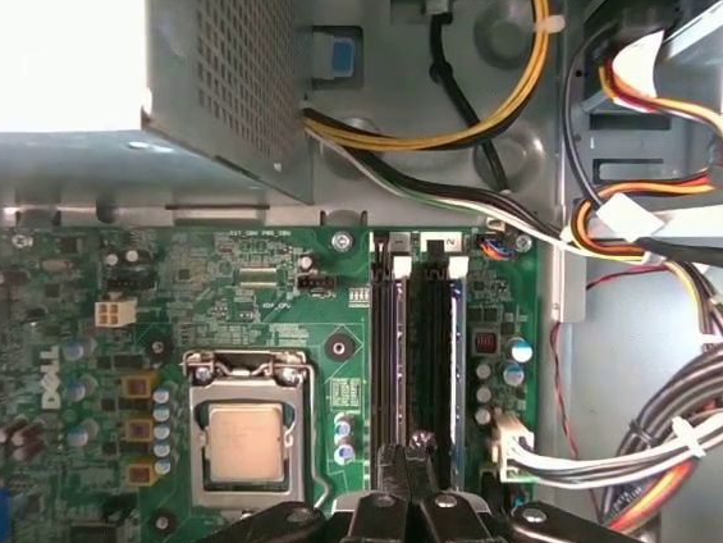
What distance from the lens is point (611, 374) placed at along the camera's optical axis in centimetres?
21.9

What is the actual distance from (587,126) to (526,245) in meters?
0.06

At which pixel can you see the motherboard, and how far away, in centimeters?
(222, 338), 21.0 centimeters

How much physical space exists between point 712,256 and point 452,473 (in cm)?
11.3

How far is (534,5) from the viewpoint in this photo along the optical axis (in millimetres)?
149

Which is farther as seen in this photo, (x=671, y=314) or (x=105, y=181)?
(x=671, y=314)

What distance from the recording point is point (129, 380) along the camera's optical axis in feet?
0.68

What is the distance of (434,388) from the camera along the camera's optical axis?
19.5cm

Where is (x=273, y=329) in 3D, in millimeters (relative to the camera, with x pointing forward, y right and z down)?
(209, -36, 24)

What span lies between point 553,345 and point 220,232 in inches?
5.73

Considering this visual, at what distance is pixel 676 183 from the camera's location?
0.14 m

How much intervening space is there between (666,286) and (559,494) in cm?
10.0

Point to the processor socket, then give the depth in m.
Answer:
(247,434), 0.206 m

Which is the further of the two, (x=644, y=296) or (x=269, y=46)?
(x=644, y=296)

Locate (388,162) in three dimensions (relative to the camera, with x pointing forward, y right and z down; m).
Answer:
(0.205, 0.011, -0.044)

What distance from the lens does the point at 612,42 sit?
0.15 meters

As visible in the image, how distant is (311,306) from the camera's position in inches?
8.19

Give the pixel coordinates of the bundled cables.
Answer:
[681, 429]

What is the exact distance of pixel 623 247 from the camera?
7.06 inches

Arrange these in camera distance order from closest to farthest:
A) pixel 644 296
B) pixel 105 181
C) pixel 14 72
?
pixel 14 72 → pixel 105 181 → pixel 644 296
